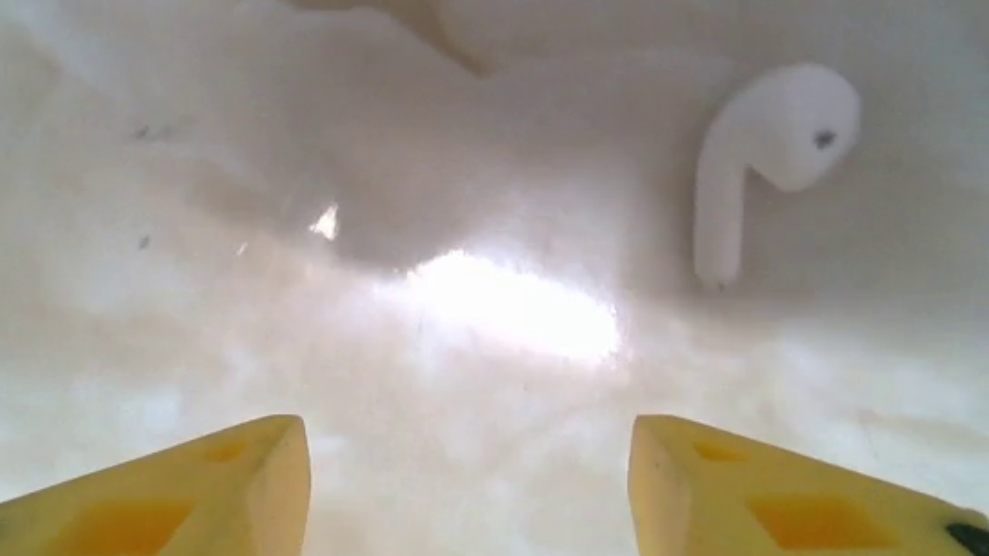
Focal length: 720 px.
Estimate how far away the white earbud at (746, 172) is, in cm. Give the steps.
Actual span ≈ 2.8 cm
Opposite edges: (694, 231), (835, 74)
Span in the image = √((835 - 694)² + (231 - 74)²) = 211 px
Depth = focal length · actual span / span in the image = 720 · 2.8 / 211 = 9.6 cm
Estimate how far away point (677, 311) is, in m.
0.110
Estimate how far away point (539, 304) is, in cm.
11.3
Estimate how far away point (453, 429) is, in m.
0.125
